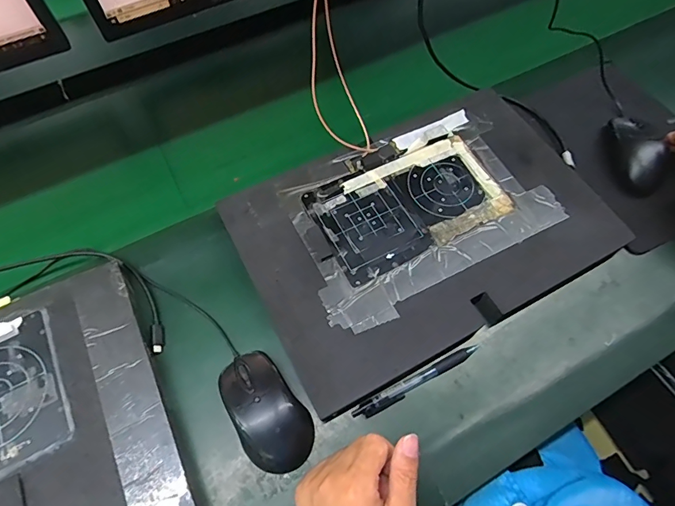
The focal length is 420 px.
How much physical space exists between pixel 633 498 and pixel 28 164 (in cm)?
96.1

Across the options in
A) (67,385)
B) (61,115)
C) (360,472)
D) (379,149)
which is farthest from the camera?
(61,115)

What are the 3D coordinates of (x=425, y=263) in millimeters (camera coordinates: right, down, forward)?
(93, 11, 441)

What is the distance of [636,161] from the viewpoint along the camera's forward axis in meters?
0.50

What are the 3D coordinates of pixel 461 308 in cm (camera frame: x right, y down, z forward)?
(12.5, 5.6, 42.0)

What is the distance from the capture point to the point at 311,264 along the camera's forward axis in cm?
44.0

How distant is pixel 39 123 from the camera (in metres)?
0.68

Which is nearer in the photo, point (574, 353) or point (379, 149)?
point (574, 353)

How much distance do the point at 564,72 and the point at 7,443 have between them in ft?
2.42

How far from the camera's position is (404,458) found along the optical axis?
1.041 ft

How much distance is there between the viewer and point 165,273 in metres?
0.46

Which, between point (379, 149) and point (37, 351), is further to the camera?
point (379, 149)

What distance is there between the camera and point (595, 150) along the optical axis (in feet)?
1.70

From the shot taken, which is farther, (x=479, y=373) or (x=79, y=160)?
(x=79, y=160)

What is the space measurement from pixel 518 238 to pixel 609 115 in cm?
24.2

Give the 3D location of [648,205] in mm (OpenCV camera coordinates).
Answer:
(352, -54, 472)

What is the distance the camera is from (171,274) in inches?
18.19

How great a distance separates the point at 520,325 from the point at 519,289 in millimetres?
39

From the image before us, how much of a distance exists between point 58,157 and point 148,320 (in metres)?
0.46

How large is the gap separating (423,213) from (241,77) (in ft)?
1.48

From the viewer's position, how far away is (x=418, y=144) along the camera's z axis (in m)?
0.51

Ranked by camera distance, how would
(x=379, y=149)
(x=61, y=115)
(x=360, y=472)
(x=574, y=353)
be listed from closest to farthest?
1. (x=360, y=472)
2. (x=574, y=353)
3. (x=379, y=149)
4. (x=61, y=115)

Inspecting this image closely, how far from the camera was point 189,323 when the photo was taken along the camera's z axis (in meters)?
0.44
